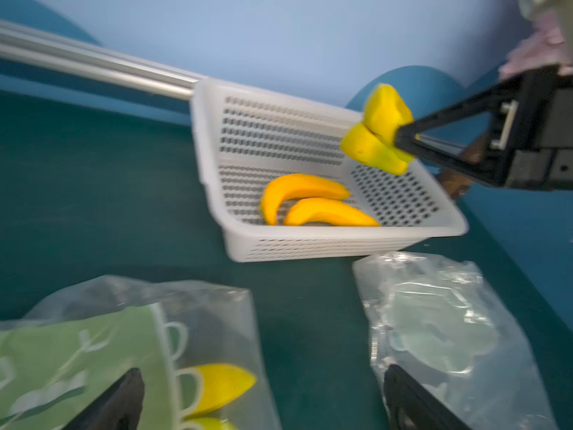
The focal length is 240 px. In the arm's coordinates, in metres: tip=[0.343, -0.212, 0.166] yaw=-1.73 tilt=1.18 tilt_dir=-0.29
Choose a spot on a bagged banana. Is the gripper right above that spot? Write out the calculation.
Bagged banana: at (222, 387)
Spot straight below the gripper: (218, 398)
Offset right in the picture: about 0.002 m
Offset up in the picture: about 0.007 m
Picture right, in the arm's axes = (cos(yaw), sin(yaw)) = (cos(-1.73), sin(-1.73)) = (-0.159, -0.987)
Picture up, in the arm's axes = (-sin(yaw), cos(yaw)) = (0.987, -0.159)
Move = offset right * picture right + offset up * picture up = 0.002 * (-0.159, -0.987) + 0.007 * (0.987, -0.159) = (0.007, -0.003) m
Goal = tip + move = (0.343, -0.212) + (0.007, -0.003) = (0.350, -0.215) m
Distance to move = sqrt(0.007^2 + (-0.003)^2) = 0.008 m
Lined up (within 0.02 m)? 0.008 < 0.02, so yes
